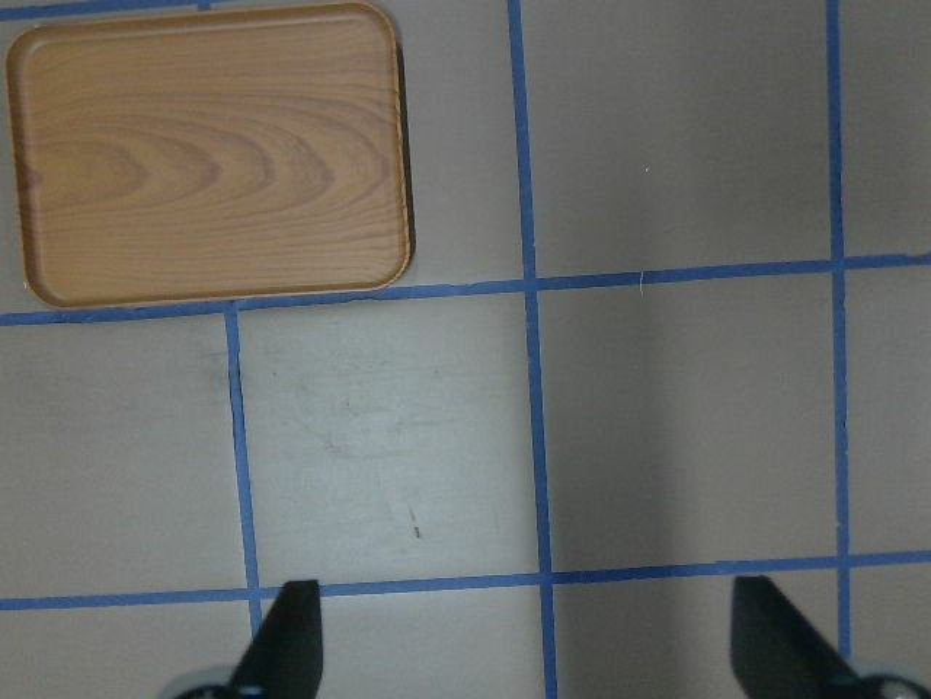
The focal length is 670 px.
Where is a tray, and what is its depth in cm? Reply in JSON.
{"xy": [208, 153], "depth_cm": 53.0}
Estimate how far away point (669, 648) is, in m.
0.551
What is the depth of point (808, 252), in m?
0.526
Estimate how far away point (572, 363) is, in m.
0.537
